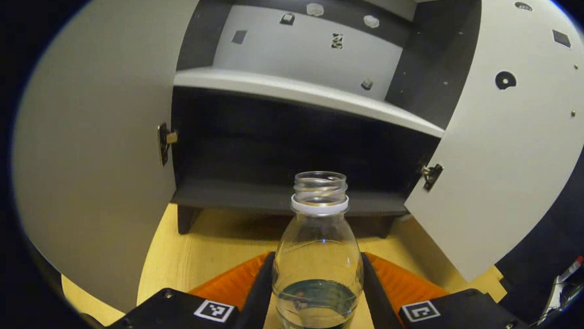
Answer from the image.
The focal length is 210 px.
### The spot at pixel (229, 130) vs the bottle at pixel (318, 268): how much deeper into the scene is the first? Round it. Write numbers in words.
Thirty-nine centimetres.

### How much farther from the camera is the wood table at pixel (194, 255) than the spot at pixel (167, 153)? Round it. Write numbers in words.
Eight centimetres.

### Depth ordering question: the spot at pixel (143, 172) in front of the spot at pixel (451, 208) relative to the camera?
Yes.

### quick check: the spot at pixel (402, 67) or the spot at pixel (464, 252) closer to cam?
The spot at pixel (464, 252).

